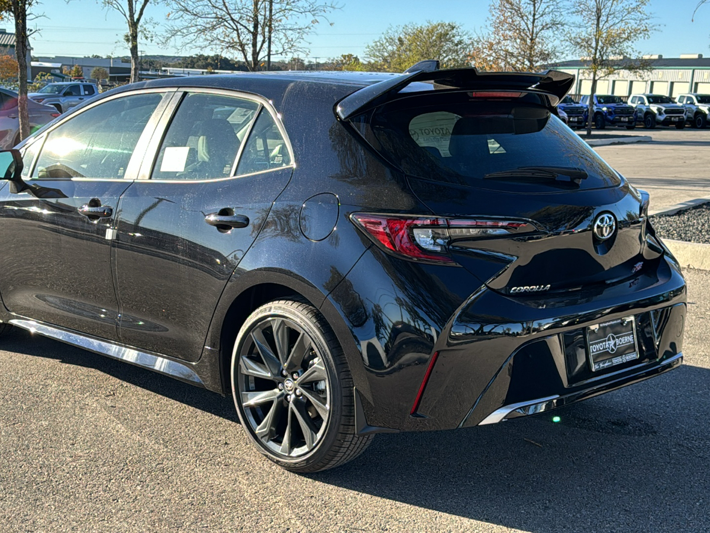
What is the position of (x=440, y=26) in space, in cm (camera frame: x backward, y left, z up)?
(-4941, -518, 1459)

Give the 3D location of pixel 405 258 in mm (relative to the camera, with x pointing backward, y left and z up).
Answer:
(-3010, -187, 30)

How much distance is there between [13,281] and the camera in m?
4.65

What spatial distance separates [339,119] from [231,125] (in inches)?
26.4

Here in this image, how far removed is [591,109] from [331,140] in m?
34.2

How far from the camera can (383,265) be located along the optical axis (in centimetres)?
303

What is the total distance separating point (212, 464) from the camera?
3.54 meters

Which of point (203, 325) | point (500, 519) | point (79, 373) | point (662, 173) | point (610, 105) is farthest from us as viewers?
point (610, 105)

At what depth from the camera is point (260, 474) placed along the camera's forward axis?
3471mm

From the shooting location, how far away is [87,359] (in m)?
4.95

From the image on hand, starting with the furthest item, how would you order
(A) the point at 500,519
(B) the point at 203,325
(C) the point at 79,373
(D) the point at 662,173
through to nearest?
(D) the point at 662,173, (C) the point at 79,373, (B) the point at 203,325, (A) the point at 500,519

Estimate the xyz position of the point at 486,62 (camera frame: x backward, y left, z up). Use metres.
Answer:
(-34.06, -5.49, 8.52)

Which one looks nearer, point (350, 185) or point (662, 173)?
point (350, 185)

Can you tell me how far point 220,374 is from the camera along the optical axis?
3676 mm

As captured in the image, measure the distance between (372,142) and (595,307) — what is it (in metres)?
1.10

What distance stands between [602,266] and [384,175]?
1012 mm

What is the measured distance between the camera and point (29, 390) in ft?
14.3

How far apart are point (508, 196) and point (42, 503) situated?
2.19 meters

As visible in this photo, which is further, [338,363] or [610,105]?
[610,105]

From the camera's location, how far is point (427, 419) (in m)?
3.10

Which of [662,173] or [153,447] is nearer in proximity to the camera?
[153,447]

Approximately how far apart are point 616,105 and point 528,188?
43.1 m

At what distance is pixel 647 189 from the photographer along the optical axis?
1414cm
